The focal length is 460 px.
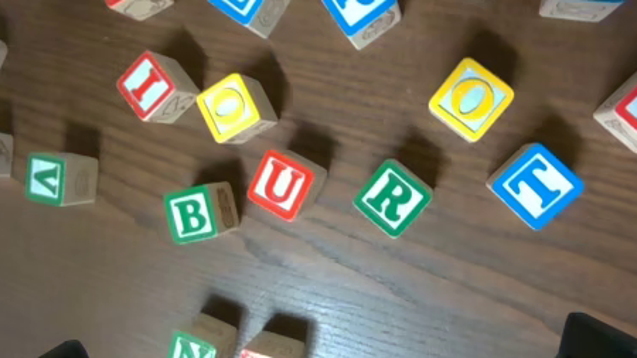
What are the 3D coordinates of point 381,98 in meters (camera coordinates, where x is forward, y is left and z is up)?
(0.261, -0.035, 0.045)

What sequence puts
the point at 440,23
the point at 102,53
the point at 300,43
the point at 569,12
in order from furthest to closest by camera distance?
the point at 102,53, the point at 300,43, the point at 440,23, the point at 569,12

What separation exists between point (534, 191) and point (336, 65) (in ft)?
0.413

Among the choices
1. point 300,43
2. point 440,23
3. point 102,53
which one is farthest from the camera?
point 102,53

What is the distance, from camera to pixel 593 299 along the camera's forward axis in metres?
0.238

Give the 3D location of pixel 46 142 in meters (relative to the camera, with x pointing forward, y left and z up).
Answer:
(0.322, 0.194, 0.026)

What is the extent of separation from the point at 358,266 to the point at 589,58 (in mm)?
162

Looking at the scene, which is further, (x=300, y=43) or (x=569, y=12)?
(x=300, y=43)

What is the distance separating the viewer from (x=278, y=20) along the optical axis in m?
0.274

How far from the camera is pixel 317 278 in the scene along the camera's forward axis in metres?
0.276

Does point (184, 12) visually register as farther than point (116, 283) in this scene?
No

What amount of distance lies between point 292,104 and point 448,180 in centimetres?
10.0

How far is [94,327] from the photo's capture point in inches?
12.64

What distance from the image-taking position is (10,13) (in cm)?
32.4

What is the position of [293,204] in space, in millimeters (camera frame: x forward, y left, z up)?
(245, 13, -14)

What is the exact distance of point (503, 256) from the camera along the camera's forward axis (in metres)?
0.248

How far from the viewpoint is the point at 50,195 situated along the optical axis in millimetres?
288

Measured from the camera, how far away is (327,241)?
273 mm

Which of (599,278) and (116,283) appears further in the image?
(116,283)

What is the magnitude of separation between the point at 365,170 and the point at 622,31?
144 millimetres

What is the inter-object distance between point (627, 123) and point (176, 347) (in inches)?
10.34

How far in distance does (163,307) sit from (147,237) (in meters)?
0.049

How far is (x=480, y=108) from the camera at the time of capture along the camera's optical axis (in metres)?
0.219
